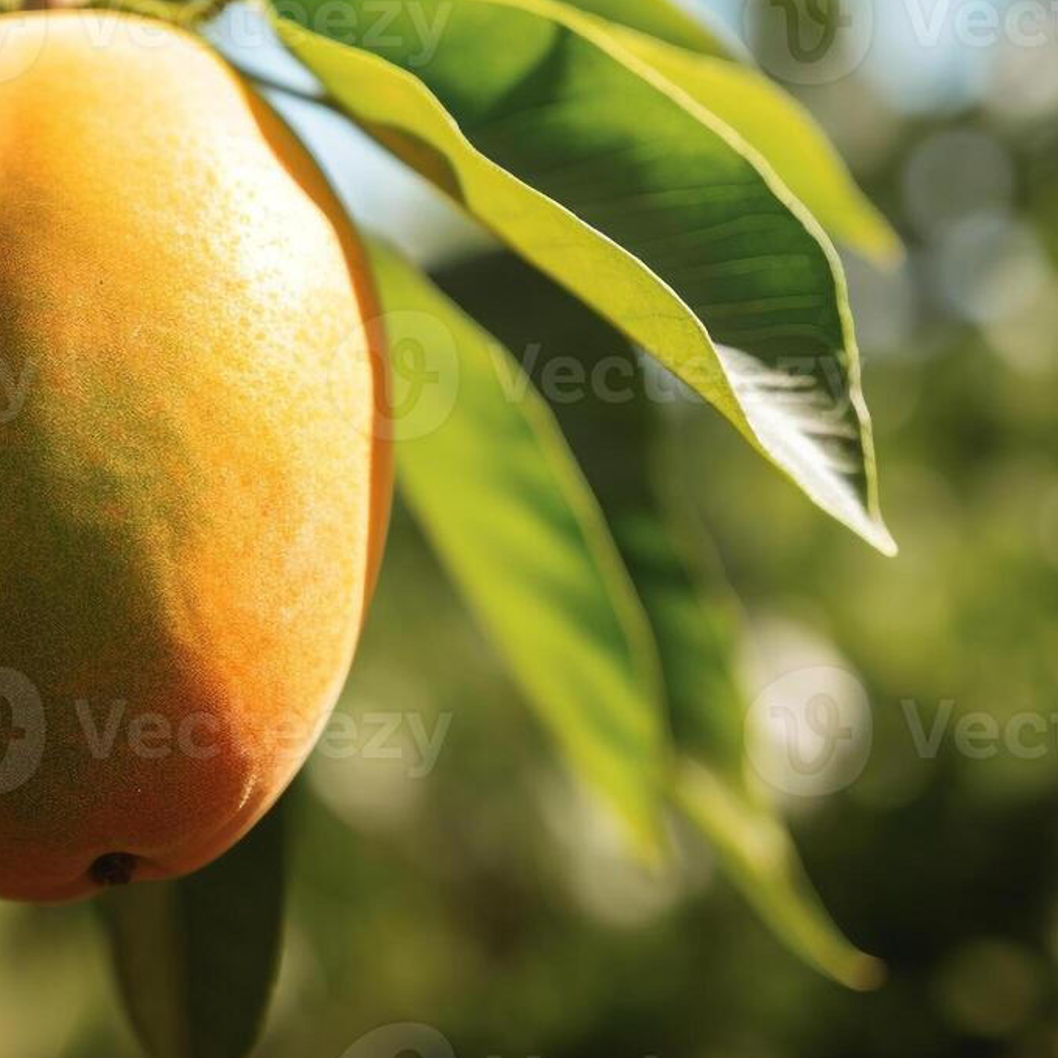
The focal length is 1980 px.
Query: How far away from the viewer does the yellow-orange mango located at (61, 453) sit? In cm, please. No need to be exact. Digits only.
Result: 24
